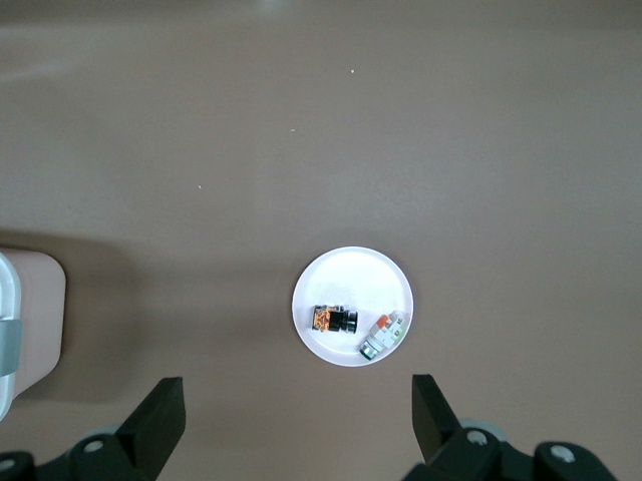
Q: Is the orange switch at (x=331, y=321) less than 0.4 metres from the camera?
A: no
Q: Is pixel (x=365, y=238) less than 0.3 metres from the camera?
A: no
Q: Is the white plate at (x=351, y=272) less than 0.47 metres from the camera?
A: no
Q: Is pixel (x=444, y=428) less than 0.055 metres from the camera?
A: no
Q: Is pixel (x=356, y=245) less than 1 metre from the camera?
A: yes
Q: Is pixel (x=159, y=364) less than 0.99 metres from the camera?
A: yes
